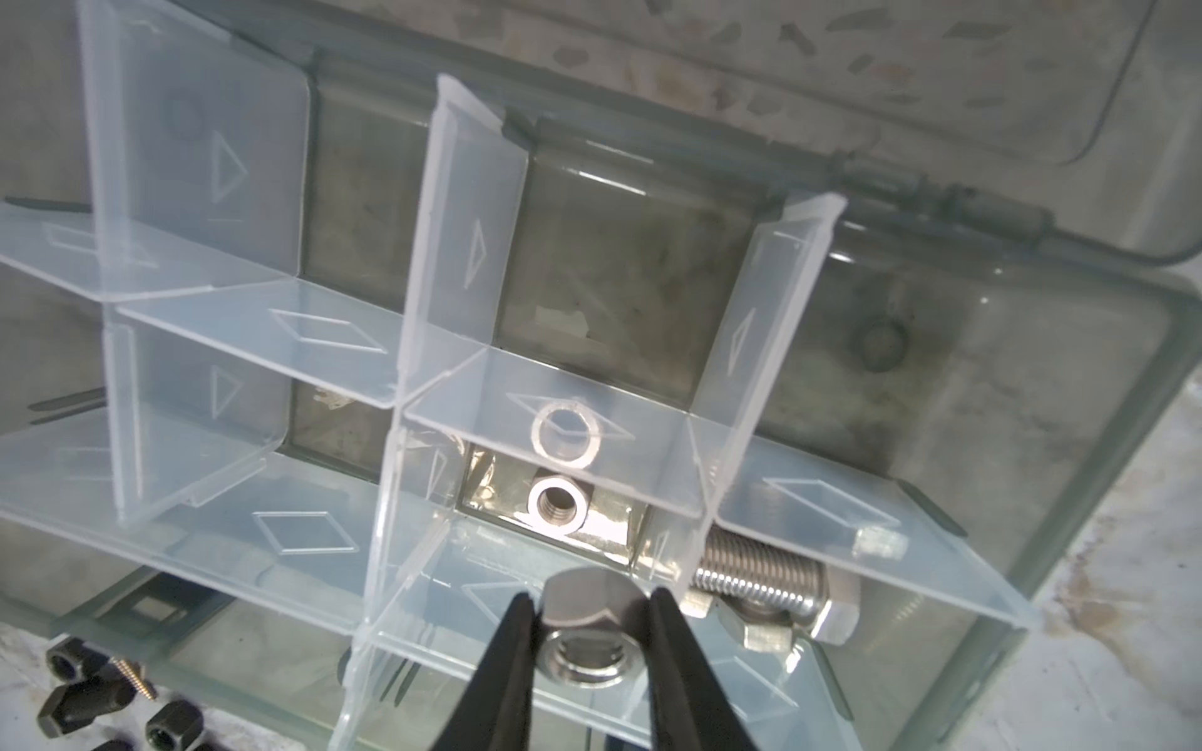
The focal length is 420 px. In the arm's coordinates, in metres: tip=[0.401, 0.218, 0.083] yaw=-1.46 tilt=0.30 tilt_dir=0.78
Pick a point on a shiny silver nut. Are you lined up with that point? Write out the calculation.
Shiny silver nut: pixel (832, 627)
Going straight down, the gripper lands at: (588, 614)
Offset right in the image ≈ 0.063 m
Offset up in the image ≈ -0.017 m
Image right, in the arm's axes = (cos(yaw), sin(yaw)) = (cos(-1.46), sin(-1.46)) = (0.111, -0.994)
Image up, in the arm's axes = (-sin(yaw), cos(yaw)) = (0.994, 0.111)
Move = offset right × image right + offset up × image up = 0.063 × (0.111, -0.994) + (-0.017) × (0.994, 0.111) = (-0.010, -0.065) m
Goal = tip + move = (0.401, 0.218) + (-0.010, -0.065) = (0.391, 0.153) m
Distance to move = √((-0.010)² + (-0.065)²) = 0.066 m
Lined up (within 0.02 m)? 0.066 ≥ 0.02, so no
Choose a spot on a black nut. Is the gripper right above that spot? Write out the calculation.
Black nut: pixel (173, 728)
Going straight down, the gripper lands at: (588, 614)
Offset right in the image ≈ -0.229 m
Offset up in the image ≈ -0.148 m
Image right, in the arm's axes = (cos(yaw), sin(yaw)) = (cos(-1.46), sin(-1.46)) = (0.111, -0.994)
Image up, in the arm's axes = (-sin(yaw), cos(yaw)) = (0.994, 0.111)
Move = offset right × image right + offset up × image up = -0.229 × (0.111, -0.994) + (-0.148) × (0.994, 0.111) = (-0.173, 0.211) m
Goal = tip + move = (0.401, 0.218) + (-0.173, 0.211) = (0.228, 0.429) m
Distance to move = √((-0.173)² + 0.211²) = 0.273 m
Lined up (within 0.02 m)? 0.273 ≥ 0.02, so no
